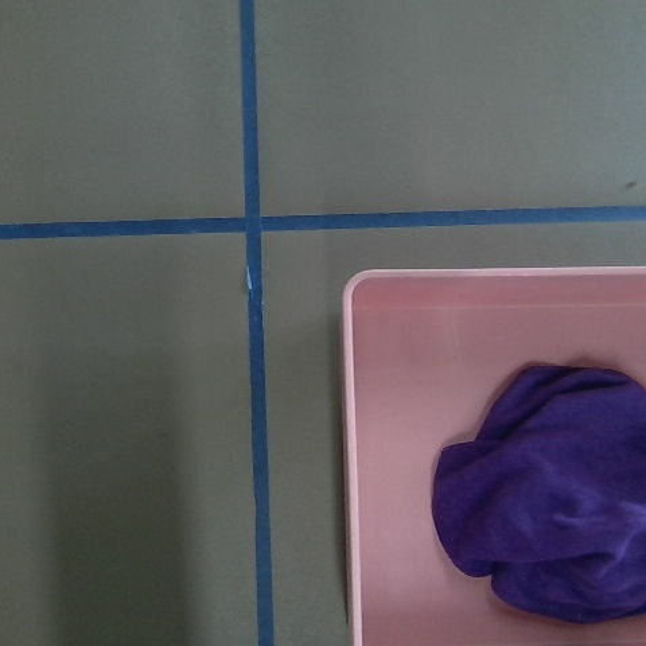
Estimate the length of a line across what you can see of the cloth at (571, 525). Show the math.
True span ≈ 15.8 cm
Edge pixels: (571, 368), (571, 621)
Span in pixels = 621 - 368 = 253 px
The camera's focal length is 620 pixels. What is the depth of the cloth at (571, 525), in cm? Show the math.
Distance from the camera = focal length · true span / span in pixels = 620 · 15.8 / 253 = 38.7 cm
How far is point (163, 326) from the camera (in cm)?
41.8
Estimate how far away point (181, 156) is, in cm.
42.5
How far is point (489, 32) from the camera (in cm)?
43.4
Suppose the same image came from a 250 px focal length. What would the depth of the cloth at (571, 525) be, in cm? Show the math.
Distance from the camera = focal length · true span / span in pixels = 250 · 15.8 / 253 = 15.6 cm
